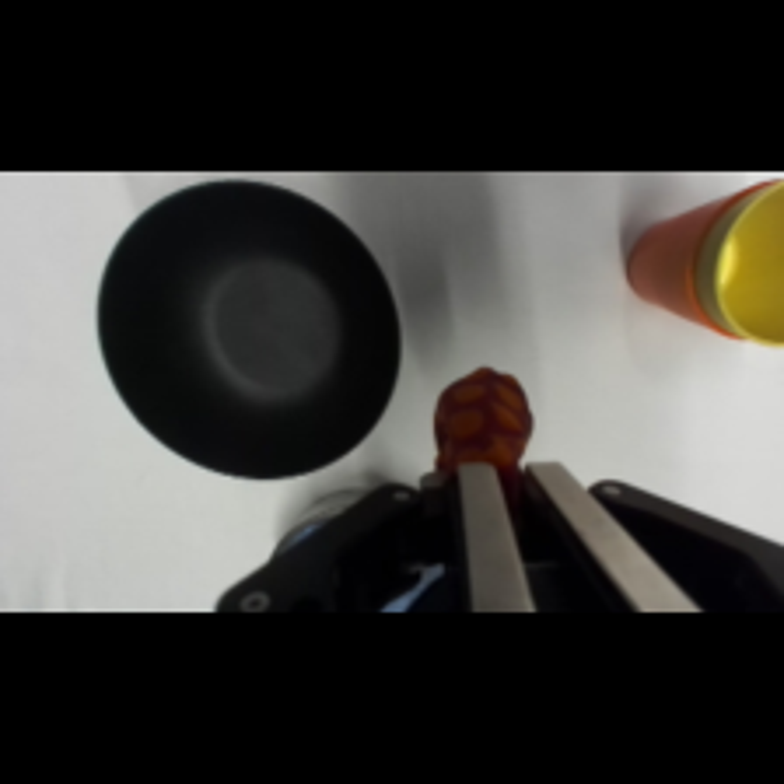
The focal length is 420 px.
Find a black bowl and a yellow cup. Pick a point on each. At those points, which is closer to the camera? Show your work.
Black bowl: at (246, 327), depth ≈ 30.5 cm
Yellow cup: at (740, 260), depth ≈ 26.3 cm
Comparison: 26.3 < 30.5
Closer: yellow cup
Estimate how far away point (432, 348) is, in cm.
31.1
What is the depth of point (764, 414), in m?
0.324
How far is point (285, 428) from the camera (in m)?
0.304
